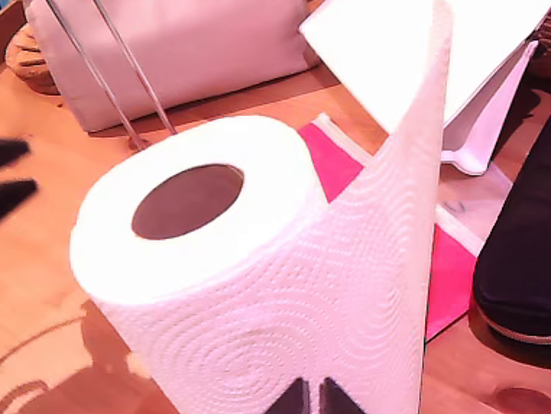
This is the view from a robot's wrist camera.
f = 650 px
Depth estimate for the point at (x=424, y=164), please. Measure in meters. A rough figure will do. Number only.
0.25

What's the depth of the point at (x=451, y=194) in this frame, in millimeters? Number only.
489

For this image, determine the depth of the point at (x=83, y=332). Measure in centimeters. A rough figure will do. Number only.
52

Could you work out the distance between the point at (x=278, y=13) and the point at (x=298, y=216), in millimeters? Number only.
444

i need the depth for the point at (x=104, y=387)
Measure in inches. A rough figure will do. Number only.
19

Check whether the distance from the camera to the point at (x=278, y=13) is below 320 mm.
no

